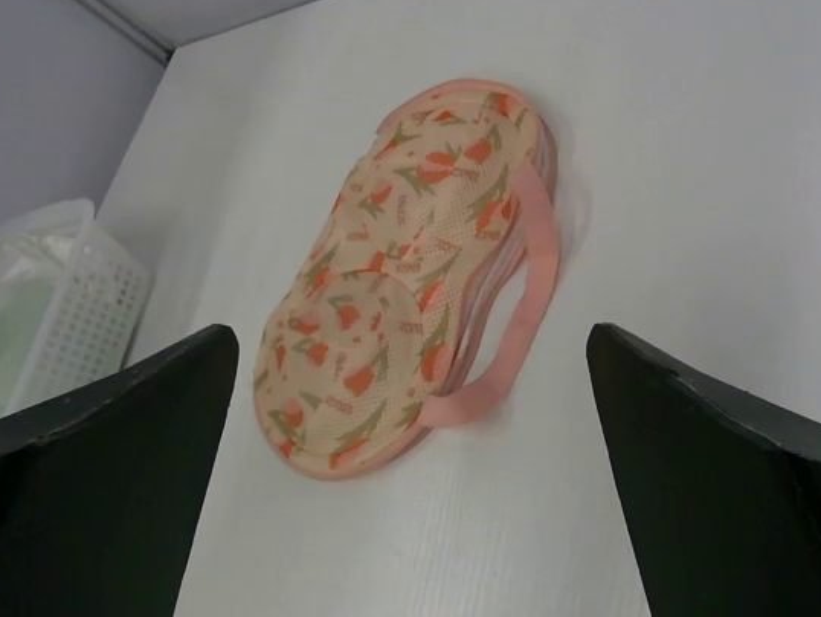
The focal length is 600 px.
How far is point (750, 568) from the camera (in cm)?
7.8
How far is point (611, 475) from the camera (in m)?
0.314
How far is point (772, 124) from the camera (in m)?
0.346
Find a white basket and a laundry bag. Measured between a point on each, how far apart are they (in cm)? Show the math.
White basket: pixel (83, 297), depth ~ 56.3 cm
Laundry bag: pixel (402, 274), depth ~ 44.0 cm
Gap across the image ~ 30.9 cm
Depth gap = 56.3 - 44.0 = 12.3 cm
Distance = sqrt(gap across the image**2 + depth gap**2) = sqrt(30.9**2 + 12.3**2) = 33.3 cm
